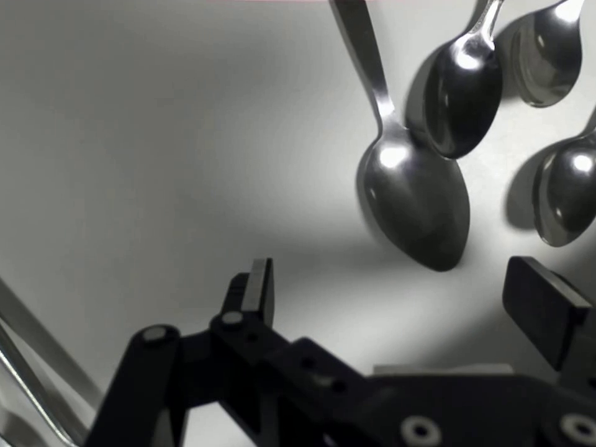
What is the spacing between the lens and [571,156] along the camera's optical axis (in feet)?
0.554

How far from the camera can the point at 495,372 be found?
90mm

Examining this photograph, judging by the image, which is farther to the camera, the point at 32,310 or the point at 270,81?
the point at 32,310

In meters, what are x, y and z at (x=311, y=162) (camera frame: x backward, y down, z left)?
(-0.186, -0.025, -0.006)

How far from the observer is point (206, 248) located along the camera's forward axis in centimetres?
19.7

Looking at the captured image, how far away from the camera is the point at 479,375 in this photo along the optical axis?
0.291 ft

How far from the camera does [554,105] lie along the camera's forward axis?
176mm

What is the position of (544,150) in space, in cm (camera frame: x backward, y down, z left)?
(-18.0, -2.9, -9.9)

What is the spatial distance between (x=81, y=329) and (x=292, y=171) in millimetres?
120

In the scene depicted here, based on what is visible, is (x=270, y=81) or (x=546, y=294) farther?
(x=270, y=81)

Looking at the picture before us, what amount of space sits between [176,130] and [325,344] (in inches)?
4.43

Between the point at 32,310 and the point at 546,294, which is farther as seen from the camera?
the point at 32,310

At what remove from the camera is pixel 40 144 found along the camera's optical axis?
0.624ft

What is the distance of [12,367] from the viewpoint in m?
0.209

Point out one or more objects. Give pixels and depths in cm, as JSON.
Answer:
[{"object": "largest spoon", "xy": [416, 198], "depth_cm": 17.9}]

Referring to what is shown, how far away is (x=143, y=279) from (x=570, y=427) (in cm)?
17.3

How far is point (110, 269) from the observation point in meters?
0.202
